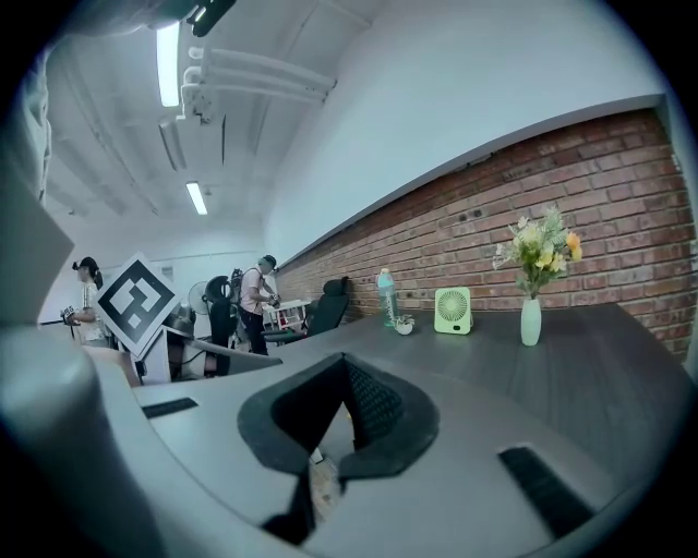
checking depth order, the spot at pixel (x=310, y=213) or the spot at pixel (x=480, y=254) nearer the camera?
the spot at pixel (x=480, y=254)
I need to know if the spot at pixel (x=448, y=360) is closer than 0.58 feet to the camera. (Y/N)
N
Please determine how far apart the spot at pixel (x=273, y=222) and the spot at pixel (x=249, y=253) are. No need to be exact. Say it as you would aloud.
five feet
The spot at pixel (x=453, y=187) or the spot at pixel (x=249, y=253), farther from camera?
the spot at pixel (x=249, y=253)
